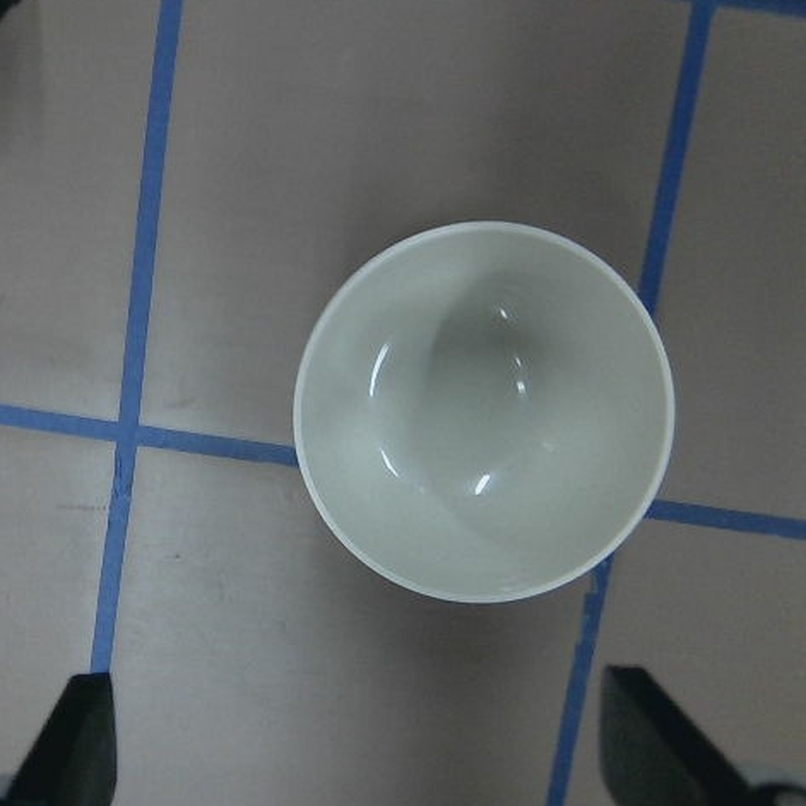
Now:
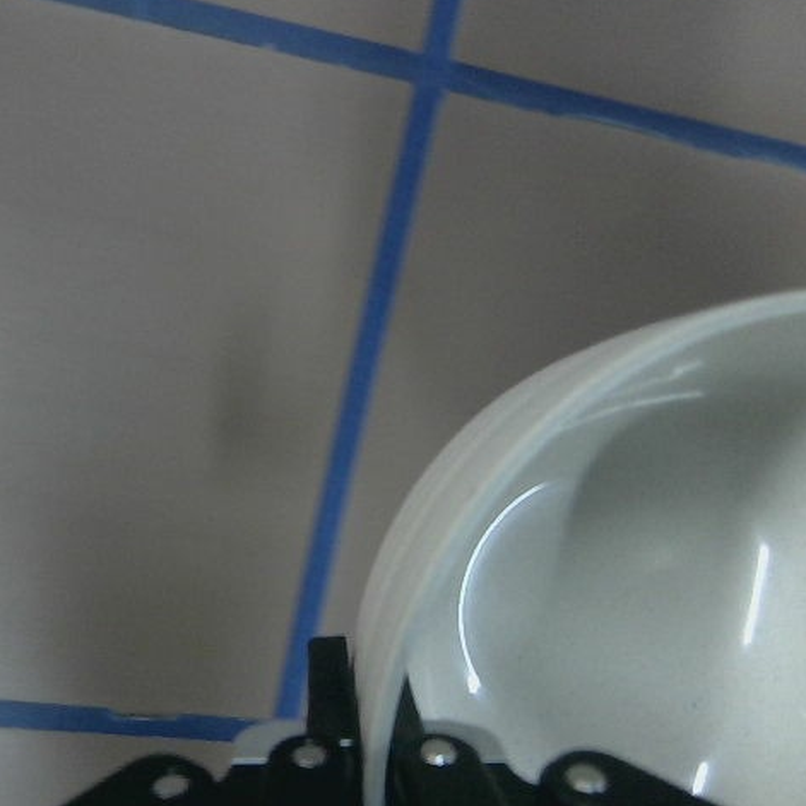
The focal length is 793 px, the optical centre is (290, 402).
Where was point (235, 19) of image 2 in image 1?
out of view
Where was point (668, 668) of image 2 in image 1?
out of view
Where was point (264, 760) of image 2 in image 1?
on the gripper
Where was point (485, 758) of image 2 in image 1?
on the gripper
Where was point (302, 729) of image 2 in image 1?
on the gripper
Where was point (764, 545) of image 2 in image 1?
out of view
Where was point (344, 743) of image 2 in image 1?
on the gripper
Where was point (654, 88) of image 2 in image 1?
out of view
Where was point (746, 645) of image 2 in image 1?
out of view
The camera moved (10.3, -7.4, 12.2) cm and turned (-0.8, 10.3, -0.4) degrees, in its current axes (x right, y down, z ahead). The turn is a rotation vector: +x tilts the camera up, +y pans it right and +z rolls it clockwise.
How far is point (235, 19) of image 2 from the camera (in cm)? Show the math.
Same point in image 1: out of view, so can't triangulate
Depth by eye ≈ 25.3 cm
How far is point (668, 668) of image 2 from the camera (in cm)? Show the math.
Same point in image 1: out of view, so can't triangulate
Depth by eye ≈ 20.1 cm
